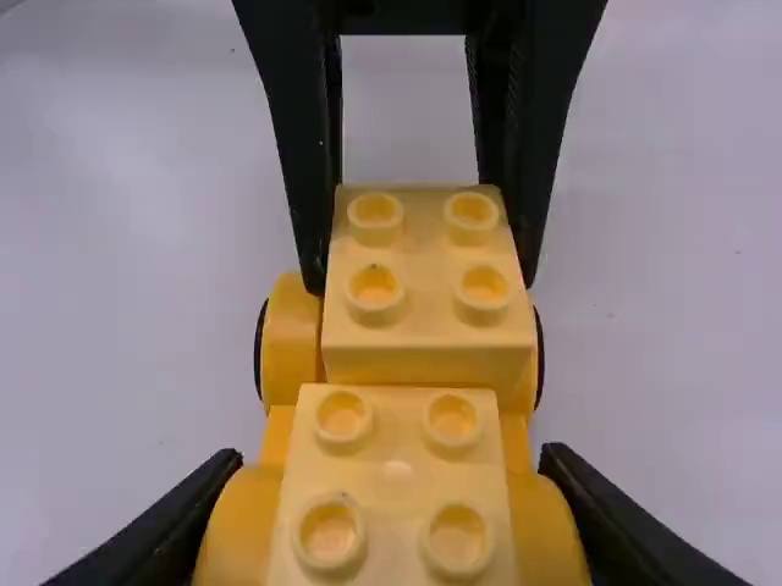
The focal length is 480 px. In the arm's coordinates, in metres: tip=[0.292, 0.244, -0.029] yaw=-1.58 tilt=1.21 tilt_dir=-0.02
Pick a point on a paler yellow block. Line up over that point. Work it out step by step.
Paler yellow block: at (428, 305)
Where the gripper would land: (396, 474)
Error right in the image ≈ 0.005 m
Error up in the image ≈ 0.013 m
Image right, in the arm's axes = (cos(yaw), sin(yaw)) = (cos(-1.58), sin(-1.58)) = (-0.009, -1.000)
Image up, in the arm's axes = (-sin(yaw), cos(yaw)) = (1.000, -0.009)
Move = error right * image right + error up * image up = 0.005 * (-0.009, -1.000) + 0.013 * (1.000, -0.009) = (0.013, -0.005) m
New position = tip + move = (0.292, 0.244) + (0.013, -0.005) = (0.305, 0.239) m
Length of the move = sqrt(0.013^2 + (-0.005)^2) = 0.014 m
Lined up before the move (within 0.02 m)? 0.014 < 0.02, so yes
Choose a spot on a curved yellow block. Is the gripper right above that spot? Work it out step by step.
Curved yellow block: at (291, 324)
Where the gripper would land: (396, 474)
Error right in the image ≈ -0.021 m
Error up in the image ≈ 0.021 m
Image right, in the arm's axes = (cos(yaw), sin(yaw)) = (cos(-1.58), sin(-1.58)) = (-0.009, -1.000)
Image up, in the arm's axes = (-sin(yaw), cos(yaw)) = (1.000, -0.009)
Move = error right * image right + error up * image up = -0.021 * (-0.009, -1.000) + 0.021 * (1.000, -0.009) = (0.021, 0.021) m
New position = tip + move = (0.292, 0.244) + (0.021, 0.021) = (0.313, 0.265) m
Length of the move = sqrt(0.021^2 + 0.021^2) = 0.030 m
Lined up (within 0.02 m)? 0.030 >= 0.02, so no
